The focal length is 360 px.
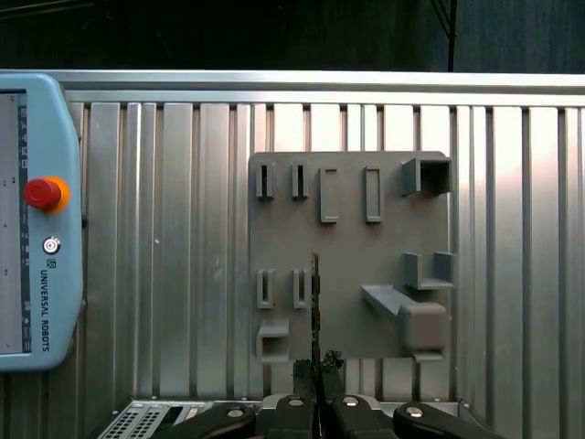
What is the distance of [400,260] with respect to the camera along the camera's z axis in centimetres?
37.9

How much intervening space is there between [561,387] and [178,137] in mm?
489

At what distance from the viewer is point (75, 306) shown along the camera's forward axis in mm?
354

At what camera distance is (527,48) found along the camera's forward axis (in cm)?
121.9

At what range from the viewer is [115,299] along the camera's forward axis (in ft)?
1.261

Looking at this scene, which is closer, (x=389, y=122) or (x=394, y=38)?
(x=389, y=122)

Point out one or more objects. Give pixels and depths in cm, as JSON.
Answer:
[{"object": "grey plate", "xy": [353, 248], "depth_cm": 37.9}, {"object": "pale blue teach pendant", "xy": [36, 275], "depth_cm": 35.0}, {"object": "red button", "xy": [42, 193], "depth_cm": 33.2}]

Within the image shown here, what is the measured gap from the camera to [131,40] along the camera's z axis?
47.53 inches

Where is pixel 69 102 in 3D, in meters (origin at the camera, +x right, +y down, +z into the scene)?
(-0.239, -0.131, 0.387)

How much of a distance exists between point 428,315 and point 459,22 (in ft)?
4.338

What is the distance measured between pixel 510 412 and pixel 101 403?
1.425ft

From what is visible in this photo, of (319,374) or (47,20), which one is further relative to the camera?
(47,20)

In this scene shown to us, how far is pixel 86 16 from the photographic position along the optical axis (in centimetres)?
120.9

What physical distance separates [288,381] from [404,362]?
12.5 centimetres

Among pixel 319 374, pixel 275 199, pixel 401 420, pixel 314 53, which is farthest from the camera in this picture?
pixel 314 53

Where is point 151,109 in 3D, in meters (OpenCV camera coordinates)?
(-0.151, -0.124, 0.389)

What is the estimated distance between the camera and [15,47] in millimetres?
1208

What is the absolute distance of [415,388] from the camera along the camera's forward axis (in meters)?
0.385
